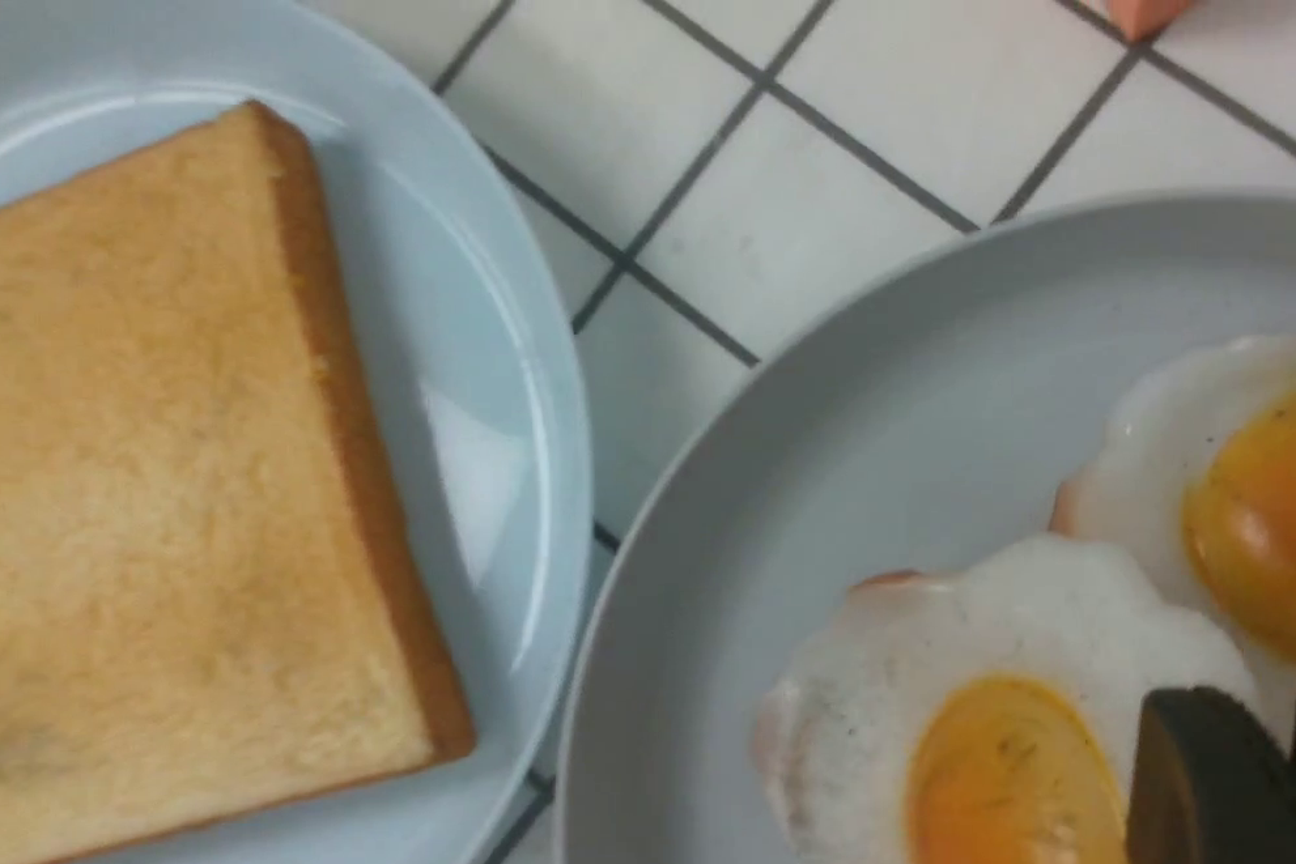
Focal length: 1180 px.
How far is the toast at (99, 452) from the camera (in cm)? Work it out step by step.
Real size ≈ 11.6 cm
Edge pixels: (29, 197), (201, 824)
Size in pixels = √((201 - 29)² + (824 - 197)²) = 650 px
Distance = focal length · real size / size in pixels = 1180 · 11.6 / 650 = 21.1 cm
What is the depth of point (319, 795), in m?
0.199
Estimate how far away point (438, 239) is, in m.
0.215
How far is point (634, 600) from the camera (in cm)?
19.2
